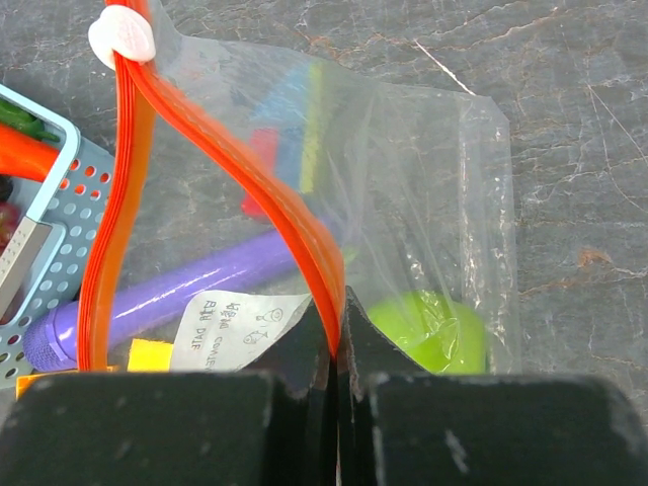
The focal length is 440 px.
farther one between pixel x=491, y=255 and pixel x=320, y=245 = pixel x=491, y=255
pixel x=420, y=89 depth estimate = 32.2 cm
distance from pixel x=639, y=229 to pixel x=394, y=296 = 16.4 cm
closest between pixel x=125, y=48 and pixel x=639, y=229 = pixel x=125, y=48
